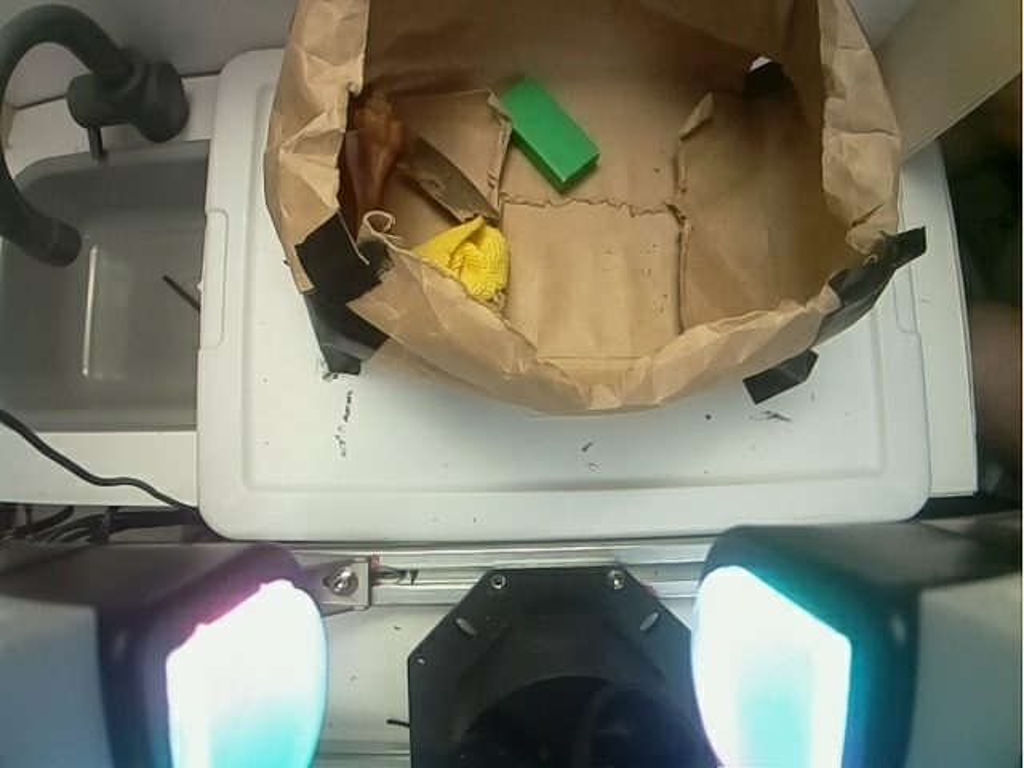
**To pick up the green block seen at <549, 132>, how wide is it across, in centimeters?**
Around 3.4 centimeters.

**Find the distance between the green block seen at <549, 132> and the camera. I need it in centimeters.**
Around 29.8 centimeters.

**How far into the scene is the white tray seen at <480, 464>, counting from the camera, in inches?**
Around 11.5 inches.

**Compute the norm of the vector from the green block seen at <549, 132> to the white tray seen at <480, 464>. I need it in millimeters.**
Around 193 millimeters.

